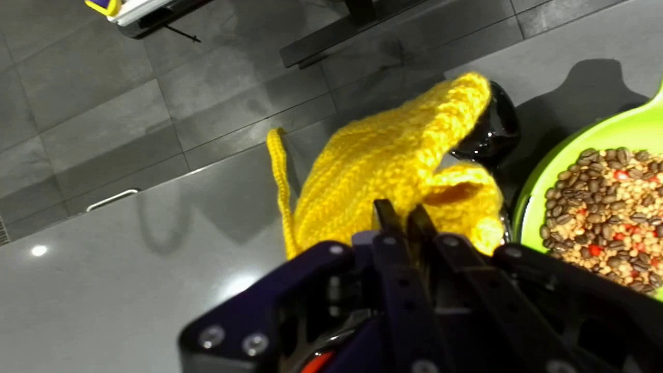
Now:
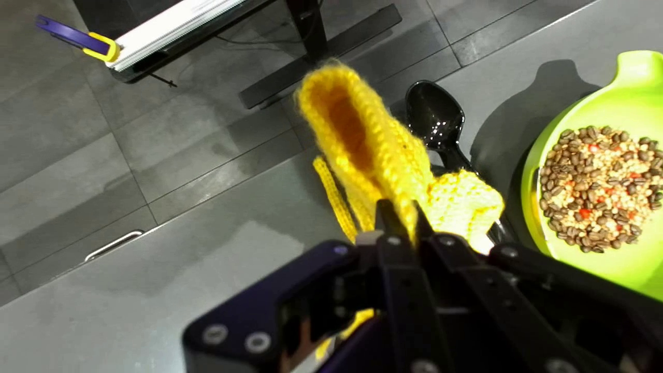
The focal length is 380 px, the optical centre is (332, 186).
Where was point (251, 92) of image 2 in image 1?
[291, 50]
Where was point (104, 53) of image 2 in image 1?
[105, 6]
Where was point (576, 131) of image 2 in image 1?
[601, 152]
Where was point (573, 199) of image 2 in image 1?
[583, 231]
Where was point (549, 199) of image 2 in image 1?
[553, 227]
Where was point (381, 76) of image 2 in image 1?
[431, 45]
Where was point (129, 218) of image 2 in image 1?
[166, 164]
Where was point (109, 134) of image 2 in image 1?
[153, 80]
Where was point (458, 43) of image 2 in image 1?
[525, 13]
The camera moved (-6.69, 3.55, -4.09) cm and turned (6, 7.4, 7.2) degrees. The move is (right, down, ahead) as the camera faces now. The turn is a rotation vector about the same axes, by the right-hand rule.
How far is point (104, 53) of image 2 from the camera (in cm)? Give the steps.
In image 1: (105, 6)
Lens distortion: small
Without the rotation = (105, 6) rotated by (-6, -7.4, -7.2) degrees = (24, 72)
Parallax in x = 24 - 104 = -80 px
Pixels from centre = 24 - 332 = -308 px
Depth = (focal length * move right - pixels from centre * move ahead) / parallax = (380 * (-6.69) - (-308) * (-4.09)) / (-80) = (-2542.2 - 1259.72) / (-80) = -3801.92 / (-80) = 47.5 cm
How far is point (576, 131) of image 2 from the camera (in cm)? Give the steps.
In image 1: (601, 152)
Lens distortion: small
Without the rotation = (601, 152) rotated by (-6, -7.4, -7.2) degrees = (528, 165)
Parallax in x = 528 - 576 = -48 px
Pixels from centre = 528 - 332 = 196 px
Depth = (focal length * move right - pixels from centre * move ahead) / parallax = (380 * (-6.69) - 196 * (-4.09)) / (-48) = (-2542.2 - (-801.64)) / (-48) = -1740.56 / (-48) = 36.3 cm
